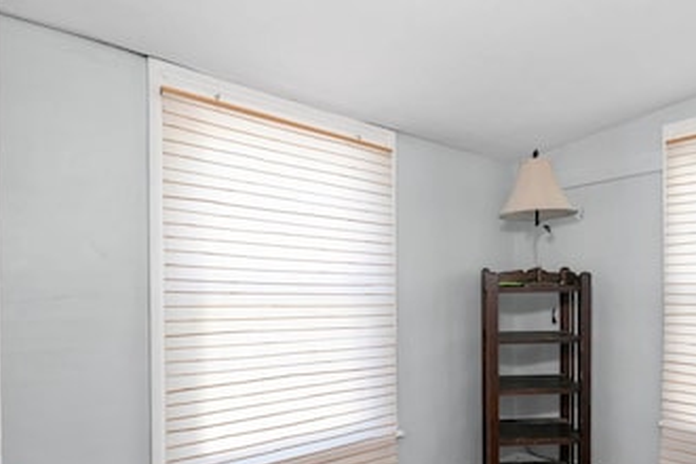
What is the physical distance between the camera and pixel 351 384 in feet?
8.28

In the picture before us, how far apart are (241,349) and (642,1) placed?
2052 millimetres

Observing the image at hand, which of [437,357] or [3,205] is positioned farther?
[437,357]

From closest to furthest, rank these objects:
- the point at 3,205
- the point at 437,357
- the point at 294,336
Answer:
the point at 3,205
the point at 294,336
the point at 437,357

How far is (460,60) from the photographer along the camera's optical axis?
2171 mm

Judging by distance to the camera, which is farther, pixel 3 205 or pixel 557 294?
pixel 557 294

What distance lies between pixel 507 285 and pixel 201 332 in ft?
4.84

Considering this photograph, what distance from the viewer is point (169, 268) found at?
84.7 inches

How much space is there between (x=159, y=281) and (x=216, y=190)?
430mm

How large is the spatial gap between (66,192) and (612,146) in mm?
2588

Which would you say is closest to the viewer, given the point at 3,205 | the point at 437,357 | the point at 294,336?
the point at 3,205

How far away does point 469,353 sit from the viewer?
295 cm

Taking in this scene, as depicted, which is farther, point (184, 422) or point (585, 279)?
point (585, 279)

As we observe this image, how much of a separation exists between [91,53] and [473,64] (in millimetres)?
1384

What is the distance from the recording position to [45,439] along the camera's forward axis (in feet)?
6.17

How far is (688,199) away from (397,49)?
164 centimetres

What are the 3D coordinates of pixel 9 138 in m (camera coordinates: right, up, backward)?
(-1.00, 0.26, -1.95)

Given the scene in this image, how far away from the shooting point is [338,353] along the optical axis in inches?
99.1

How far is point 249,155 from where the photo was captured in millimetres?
2392

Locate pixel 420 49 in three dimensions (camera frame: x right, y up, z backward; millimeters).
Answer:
(317, 702, -2104)

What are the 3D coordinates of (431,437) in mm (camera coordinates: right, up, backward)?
(483, -1172, -2746)

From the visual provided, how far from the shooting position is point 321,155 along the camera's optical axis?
2585 millimetres

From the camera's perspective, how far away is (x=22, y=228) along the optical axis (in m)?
1.93
